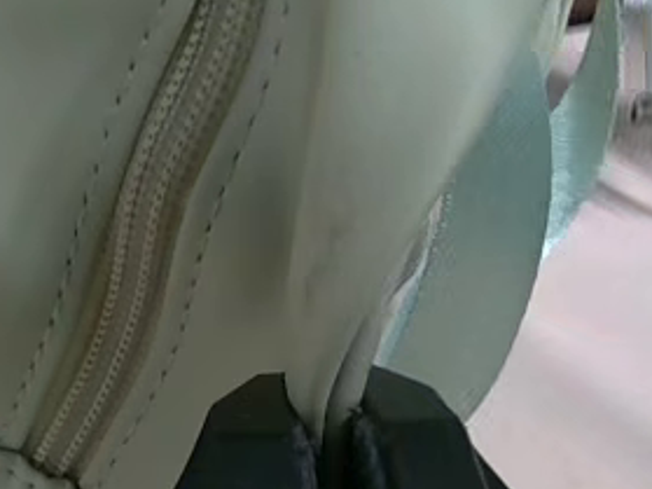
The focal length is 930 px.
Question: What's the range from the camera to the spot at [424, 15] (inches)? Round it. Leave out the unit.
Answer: 3

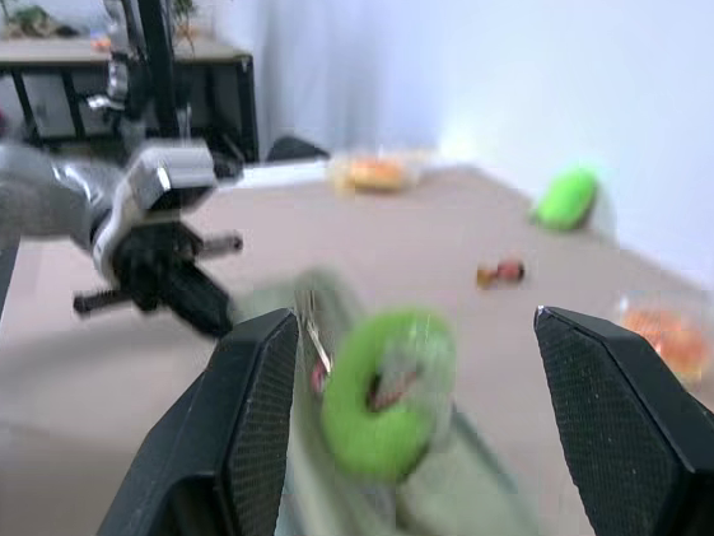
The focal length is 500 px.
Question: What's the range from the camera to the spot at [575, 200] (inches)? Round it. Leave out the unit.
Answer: 29

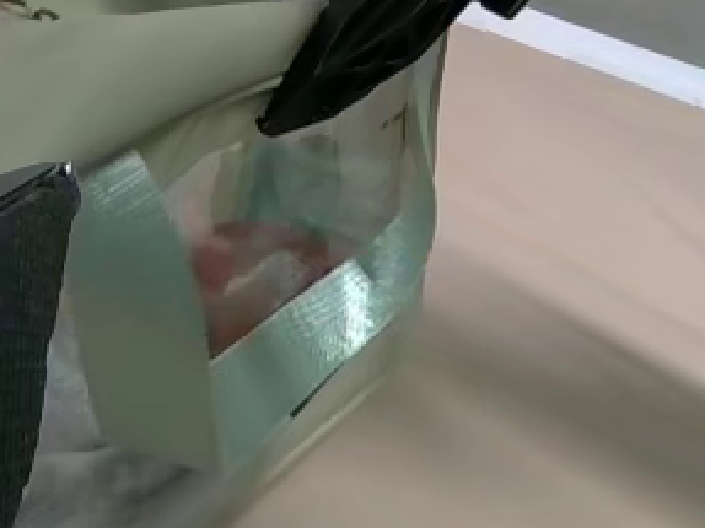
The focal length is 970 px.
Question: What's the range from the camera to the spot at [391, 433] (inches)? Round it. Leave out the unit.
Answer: 14

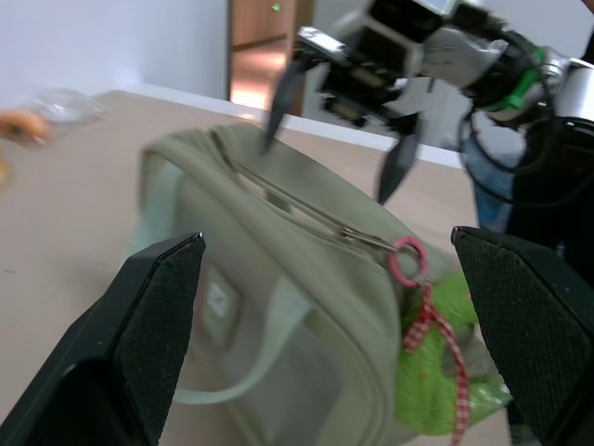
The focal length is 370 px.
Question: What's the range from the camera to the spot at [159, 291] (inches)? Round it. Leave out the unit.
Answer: 3

